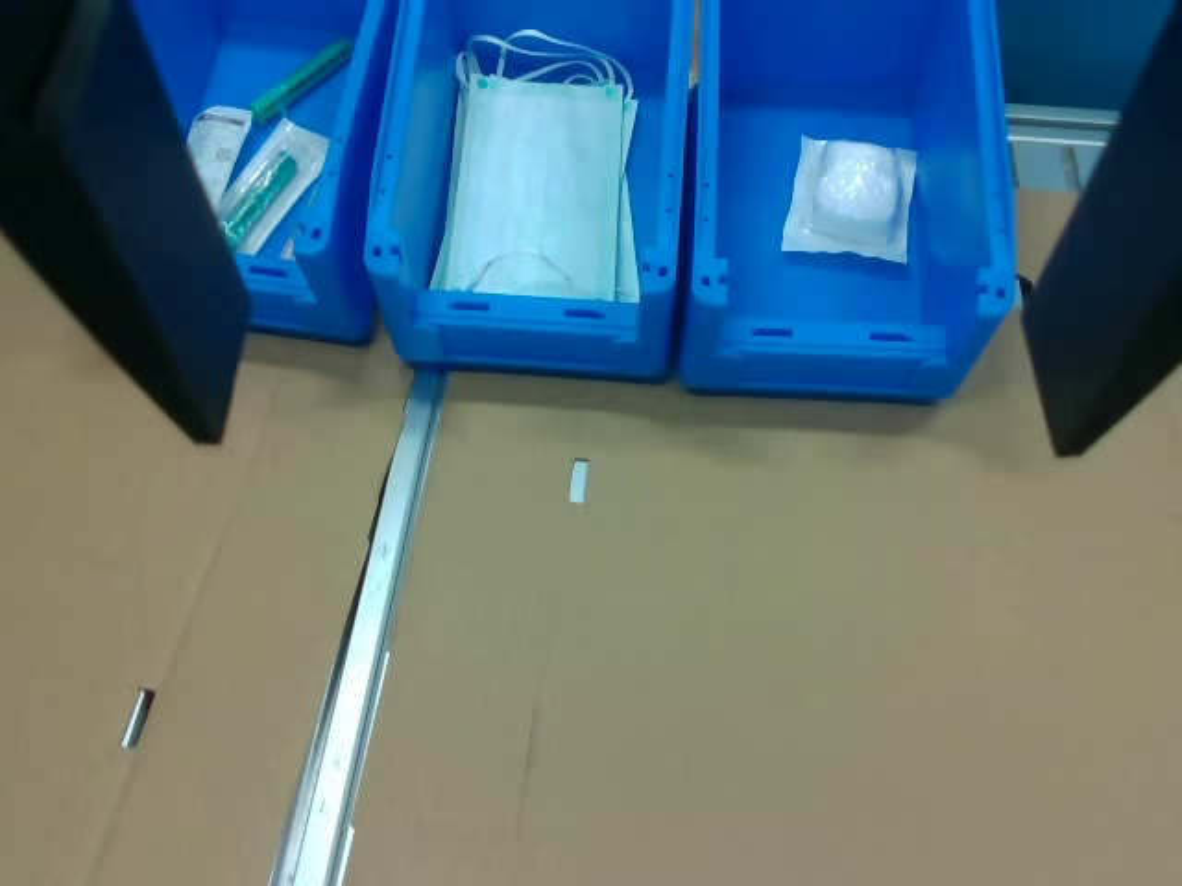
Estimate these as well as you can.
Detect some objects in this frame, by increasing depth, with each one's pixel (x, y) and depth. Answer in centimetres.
1. metal rail: [318, 835], 49.9 cm
2. blue plastic bin: [309, 277], 57.2 cm
3. white gauze packet: [846, 196], 65.4 cm
4. light green face mask: [540, 200], 66.6 cm
5. blue plastic bin: [924, 76], 67.9 cm
6. packaged green syringe: [290, 159], 68.4 cm
7. white gauze packet: [217, 135], 68.5 cm
8. blue plastic bin: [652, 37], 69.2 cm
9. green plastic tube: [274, 102], 70.8 cm

